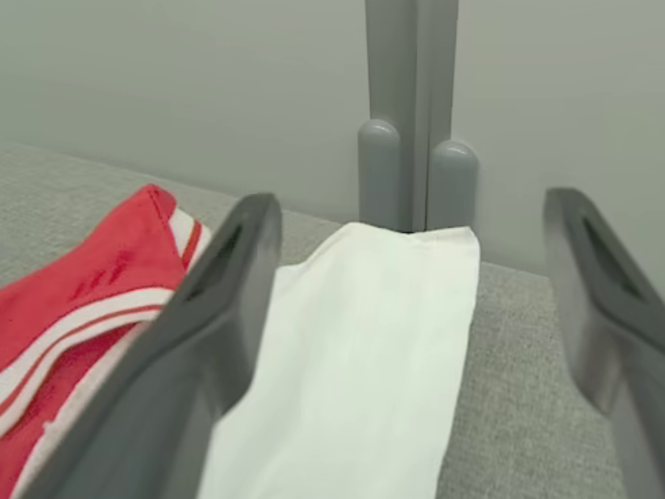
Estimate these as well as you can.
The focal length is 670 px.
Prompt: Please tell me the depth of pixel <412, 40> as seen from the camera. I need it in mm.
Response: 479 mm

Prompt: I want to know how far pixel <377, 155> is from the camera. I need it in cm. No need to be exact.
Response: 56 cm

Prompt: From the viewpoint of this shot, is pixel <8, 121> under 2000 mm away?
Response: yes

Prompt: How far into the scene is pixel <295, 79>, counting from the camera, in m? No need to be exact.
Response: 0.55 m

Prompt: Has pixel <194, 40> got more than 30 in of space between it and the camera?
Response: no

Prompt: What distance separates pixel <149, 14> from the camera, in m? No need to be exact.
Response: 0.58 m

